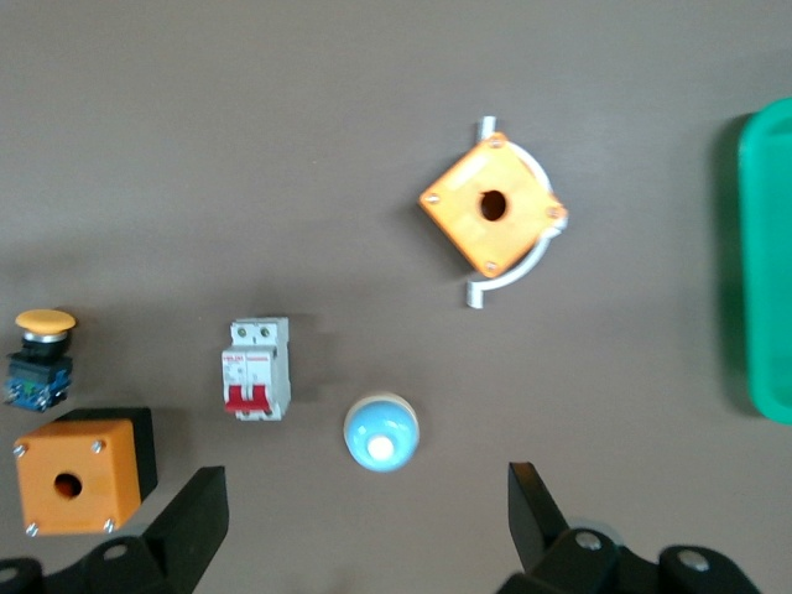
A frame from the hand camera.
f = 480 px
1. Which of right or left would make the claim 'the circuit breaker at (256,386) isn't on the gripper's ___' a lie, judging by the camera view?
left
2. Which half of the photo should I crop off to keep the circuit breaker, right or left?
right
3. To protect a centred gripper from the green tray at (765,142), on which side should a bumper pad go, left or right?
right
